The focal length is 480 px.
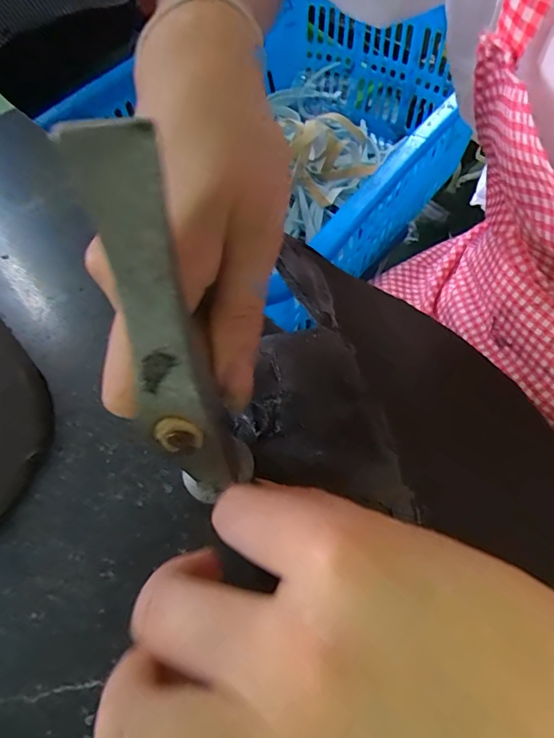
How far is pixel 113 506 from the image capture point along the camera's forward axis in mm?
203

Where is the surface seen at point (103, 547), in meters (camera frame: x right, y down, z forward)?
(-0.070, 0.073, 0.194)

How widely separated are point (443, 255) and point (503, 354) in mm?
151

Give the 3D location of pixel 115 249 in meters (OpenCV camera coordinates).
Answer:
(-0.039, -0.029, 0.114)

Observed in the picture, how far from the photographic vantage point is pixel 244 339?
159mm

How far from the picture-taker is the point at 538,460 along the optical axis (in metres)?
0.227

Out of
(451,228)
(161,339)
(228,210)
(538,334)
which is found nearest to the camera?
(161,339)

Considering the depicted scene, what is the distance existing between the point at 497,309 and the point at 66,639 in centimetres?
29.3

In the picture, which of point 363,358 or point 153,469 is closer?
point 153,469

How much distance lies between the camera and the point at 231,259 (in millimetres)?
153

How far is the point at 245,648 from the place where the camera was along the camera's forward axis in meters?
0.108

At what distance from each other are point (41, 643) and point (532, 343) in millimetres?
289

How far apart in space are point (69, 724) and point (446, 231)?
132.0 cm

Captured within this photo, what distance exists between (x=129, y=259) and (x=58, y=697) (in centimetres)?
15.5

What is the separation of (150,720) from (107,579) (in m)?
0.094

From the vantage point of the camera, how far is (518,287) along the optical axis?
29.2cm

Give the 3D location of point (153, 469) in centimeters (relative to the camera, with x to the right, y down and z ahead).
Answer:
(-5.4, 4.4, 21.0)

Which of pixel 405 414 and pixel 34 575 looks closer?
pixel 34 575

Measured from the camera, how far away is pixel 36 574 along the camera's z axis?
0.188 metres

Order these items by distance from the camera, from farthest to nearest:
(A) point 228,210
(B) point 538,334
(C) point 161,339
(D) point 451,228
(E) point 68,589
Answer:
(D) point 451,228, (B) point 538,334, (E) point 68,589, (A) point 228,210, (C) point 161,339

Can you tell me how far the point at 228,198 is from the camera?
148mm

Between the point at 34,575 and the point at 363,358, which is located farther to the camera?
the point at 363,358

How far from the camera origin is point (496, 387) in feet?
0.862
